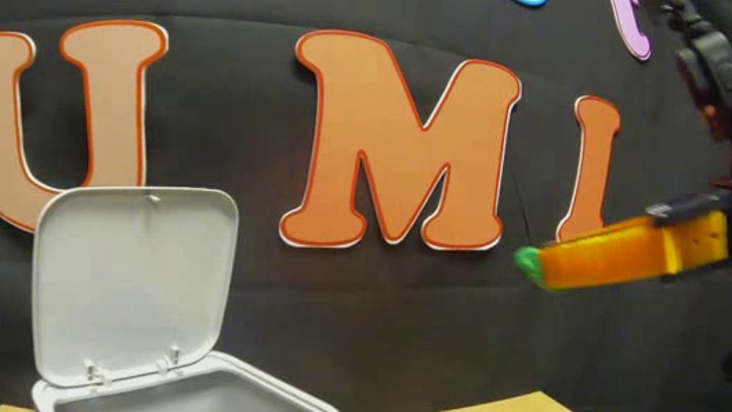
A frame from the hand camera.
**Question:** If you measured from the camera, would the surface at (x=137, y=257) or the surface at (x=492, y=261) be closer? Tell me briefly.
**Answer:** That would be the surface at (x=137, y=257).

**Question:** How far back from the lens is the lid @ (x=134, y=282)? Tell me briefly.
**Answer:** Approximately 13.5 inches.

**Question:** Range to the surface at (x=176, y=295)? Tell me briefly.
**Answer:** It's roughly 15.2 inches from the lens.

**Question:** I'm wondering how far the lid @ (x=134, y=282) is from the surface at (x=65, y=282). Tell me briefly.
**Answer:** 2.7 inches

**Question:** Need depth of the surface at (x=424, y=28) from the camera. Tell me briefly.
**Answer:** The surface at (x=424, y=28) sits about 23.7 inches away.

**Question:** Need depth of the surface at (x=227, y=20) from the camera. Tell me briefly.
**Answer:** The depth is 19.8 inches.

